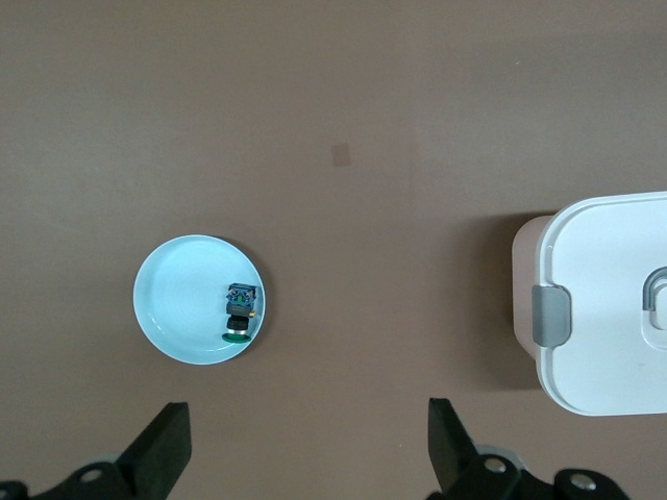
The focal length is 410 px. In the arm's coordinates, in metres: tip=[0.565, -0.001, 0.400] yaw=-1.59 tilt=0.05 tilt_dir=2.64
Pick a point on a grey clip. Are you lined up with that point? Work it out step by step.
Grey clip: at (552, 316)
Spot straight below the gripper: (336, 261)
Gap right in the image ≈ 0.226 m
Gap up in the image ≈ -0.037 m
Image right, in the arm's axes = (cos(yaw), sin(yaw)) = (cos(-1.59), sin(-1.59)) = (-0.019, -1.000)
Image up, in the arm's axes = (-sin(yaw), cos(yaw)) = (1.000, -0.019)
Move = gap right × image right + gap up × image up = 0.226 × (-0.019, -1.000) + (-0.037) × (1.000, -0.019) = (-0.041, -0.225) m
Goal = tip + move = (0.565, -0.001) + (-0.041, -0.225) = (0.524, -0.226) m
Length of the move = √((-0.041)² + (-0.225)²) = 0.229 m
Lined up (within 0.02 m)? 0.229 ≥ 0.02, so no
